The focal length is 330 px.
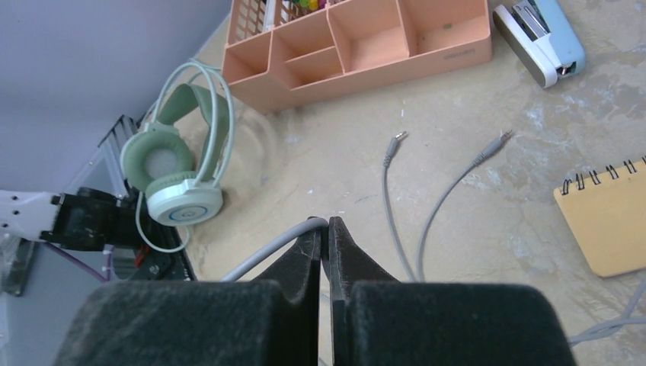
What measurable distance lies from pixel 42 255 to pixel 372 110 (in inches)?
31.74

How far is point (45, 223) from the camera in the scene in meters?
0.420

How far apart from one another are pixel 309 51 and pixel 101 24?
0.411 metres

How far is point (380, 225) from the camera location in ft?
1.245

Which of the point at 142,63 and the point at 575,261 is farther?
the point at 142,63

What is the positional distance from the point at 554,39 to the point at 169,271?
0.583m

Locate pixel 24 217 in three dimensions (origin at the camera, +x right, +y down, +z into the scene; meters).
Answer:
(-0.377, 0.036, 0.405)

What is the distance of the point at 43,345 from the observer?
0.645 metres

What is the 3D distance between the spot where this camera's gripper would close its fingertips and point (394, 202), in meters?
0.241

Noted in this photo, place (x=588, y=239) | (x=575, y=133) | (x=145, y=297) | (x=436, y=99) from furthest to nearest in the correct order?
(x=436, y=99)
(x=575, y=133)
(x=588, y=239)
(x=145, y=297)

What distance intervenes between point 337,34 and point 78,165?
683mm

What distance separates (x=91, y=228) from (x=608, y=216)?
59.6cm

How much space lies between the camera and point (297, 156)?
462 millimetres

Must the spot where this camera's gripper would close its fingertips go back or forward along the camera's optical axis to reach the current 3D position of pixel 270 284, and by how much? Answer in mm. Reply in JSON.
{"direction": "back", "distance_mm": 114}

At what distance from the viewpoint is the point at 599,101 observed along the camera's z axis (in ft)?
1.001

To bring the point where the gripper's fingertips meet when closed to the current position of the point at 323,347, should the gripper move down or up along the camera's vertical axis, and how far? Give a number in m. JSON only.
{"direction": "down", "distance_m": 0.028}

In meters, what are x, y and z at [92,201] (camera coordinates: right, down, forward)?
(-0.332, 0.018, 0.459)

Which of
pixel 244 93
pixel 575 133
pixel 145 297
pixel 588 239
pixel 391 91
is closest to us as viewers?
pixel 145 297

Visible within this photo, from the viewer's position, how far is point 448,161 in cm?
36.0

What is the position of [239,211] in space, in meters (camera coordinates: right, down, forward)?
(-0.133, 0.034, 0.490)

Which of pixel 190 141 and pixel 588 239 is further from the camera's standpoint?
pixel 190 141

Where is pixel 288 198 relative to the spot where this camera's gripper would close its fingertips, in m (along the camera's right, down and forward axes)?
(-0.054, -0.002, 0.303)

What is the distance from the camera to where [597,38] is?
1.045ft

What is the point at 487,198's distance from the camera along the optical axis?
0.331 metres

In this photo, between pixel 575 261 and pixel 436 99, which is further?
pixel 436 99

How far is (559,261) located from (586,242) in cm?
2.7

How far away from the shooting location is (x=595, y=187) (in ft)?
0.925
